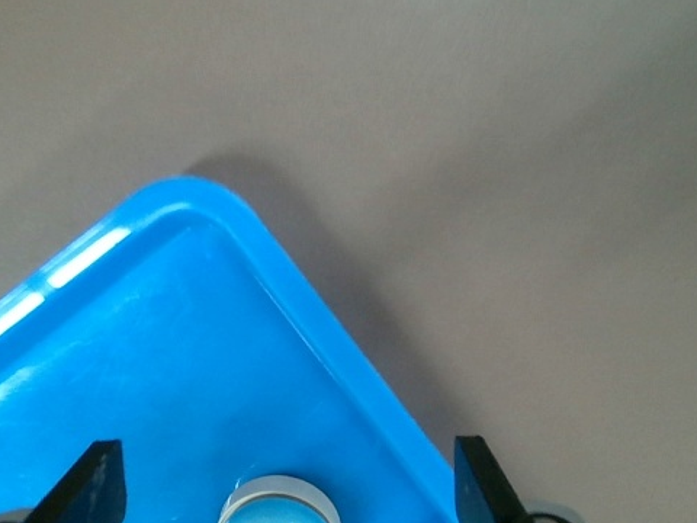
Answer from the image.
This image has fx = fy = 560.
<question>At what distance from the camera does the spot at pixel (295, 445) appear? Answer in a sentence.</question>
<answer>From where the picture was taken, the spot at pixel (295, 445) is about 0.288 meters away.</answer>
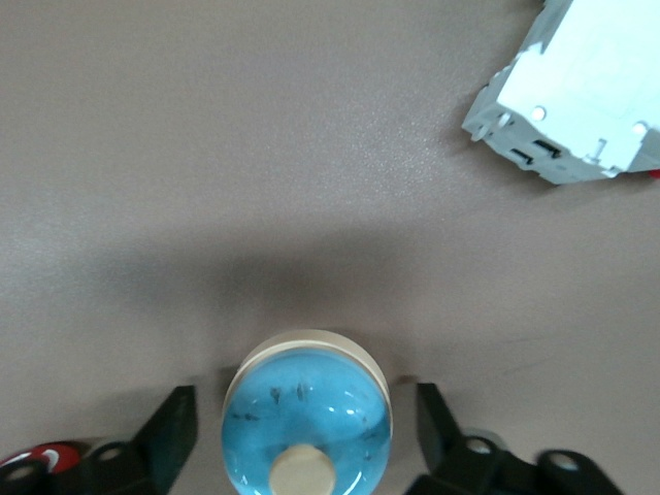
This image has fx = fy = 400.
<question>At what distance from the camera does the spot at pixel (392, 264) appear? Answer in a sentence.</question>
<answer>From where the picture was taken, the spot at pixel (392, 264) is about 0.152 meters away.</answer>
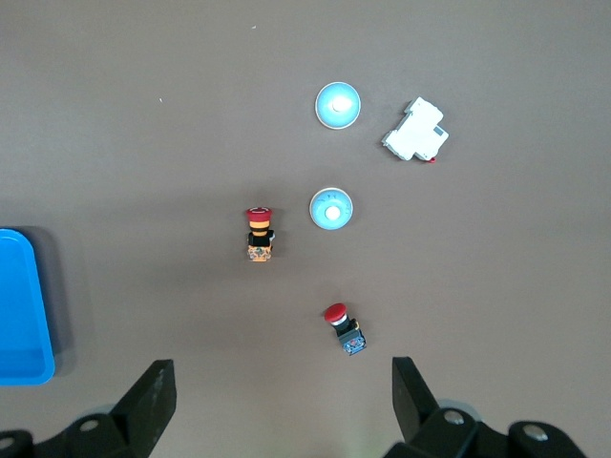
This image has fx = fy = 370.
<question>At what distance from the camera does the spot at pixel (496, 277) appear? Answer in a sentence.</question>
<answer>From where the picture was taken, the spot at pixel (496, 277) is about 0.586 meters away.</answer>
